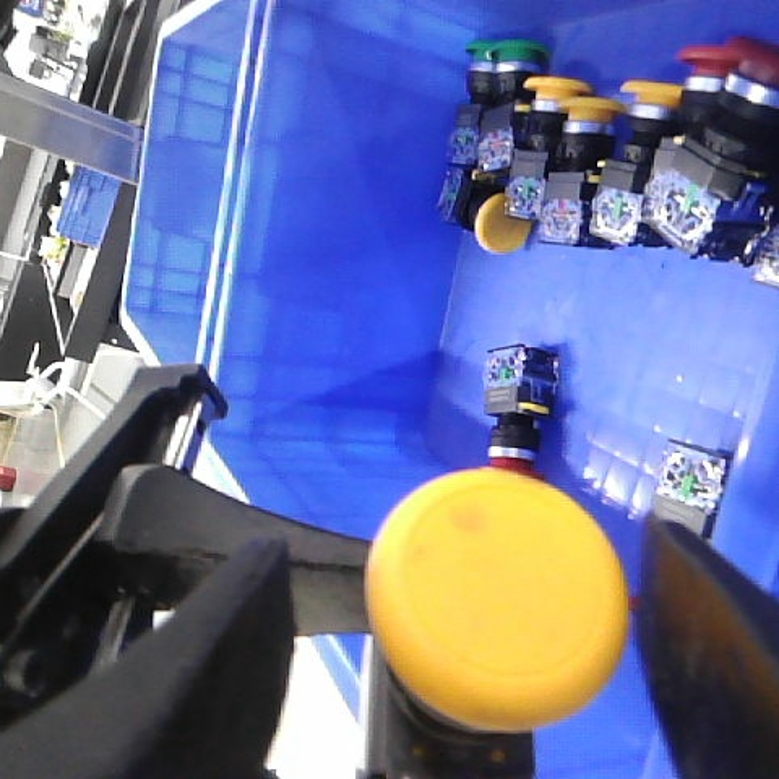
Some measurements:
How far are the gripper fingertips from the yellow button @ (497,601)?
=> The yellow button @ (497,601) is located 0.012 meters from the end effector's fingertips.
